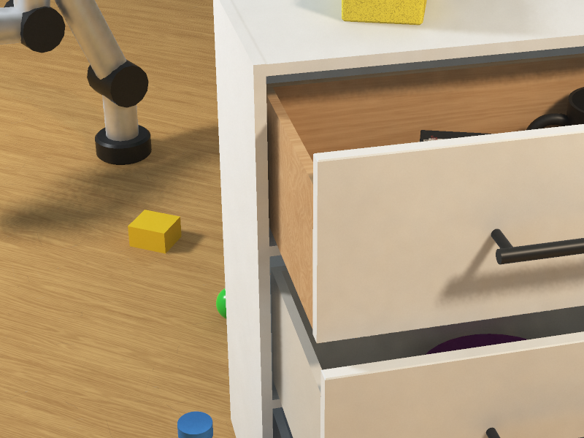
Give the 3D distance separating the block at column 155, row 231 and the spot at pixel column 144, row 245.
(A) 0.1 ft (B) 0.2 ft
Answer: (A) 0.1 ft
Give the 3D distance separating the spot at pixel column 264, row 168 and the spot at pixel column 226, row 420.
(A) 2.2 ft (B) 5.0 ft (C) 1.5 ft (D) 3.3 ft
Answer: (C) 1.5 ft
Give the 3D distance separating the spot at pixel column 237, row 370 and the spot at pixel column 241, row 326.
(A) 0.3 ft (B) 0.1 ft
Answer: (A) 0.3 ft
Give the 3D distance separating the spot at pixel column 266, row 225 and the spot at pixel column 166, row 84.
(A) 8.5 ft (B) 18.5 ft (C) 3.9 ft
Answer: (C) 3.9 ft
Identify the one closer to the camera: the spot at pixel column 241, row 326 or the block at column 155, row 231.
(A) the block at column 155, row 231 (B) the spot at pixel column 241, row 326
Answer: (B) the spot at pixel column 241, row 326
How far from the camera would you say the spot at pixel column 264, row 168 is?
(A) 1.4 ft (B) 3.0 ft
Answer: (B) 3.0 ft
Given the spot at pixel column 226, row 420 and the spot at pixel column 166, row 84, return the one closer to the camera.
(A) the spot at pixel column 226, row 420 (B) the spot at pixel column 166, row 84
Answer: (A) the spot at pixel column 226, row 420
